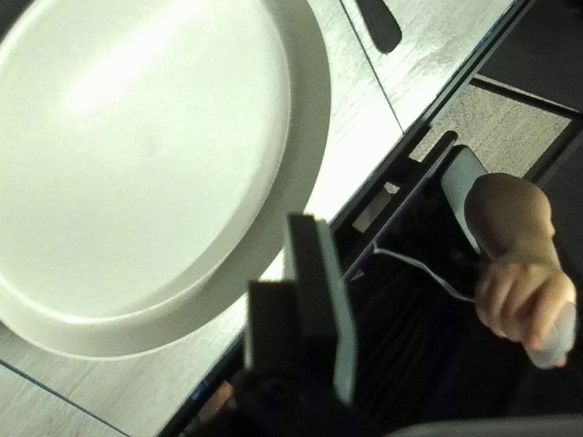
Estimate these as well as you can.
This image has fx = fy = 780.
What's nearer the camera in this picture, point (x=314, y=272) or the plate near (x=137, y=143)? point (x=314, y=272)
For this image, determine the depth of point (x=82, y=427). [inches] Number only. 20.0
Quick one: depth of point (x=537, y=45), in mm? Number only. 1659
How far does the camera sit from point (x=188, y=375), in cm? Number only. 56.3
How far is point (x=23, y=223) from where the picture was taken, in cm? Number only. 41.4
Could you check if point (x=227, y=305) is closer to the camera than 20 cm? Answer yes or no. no
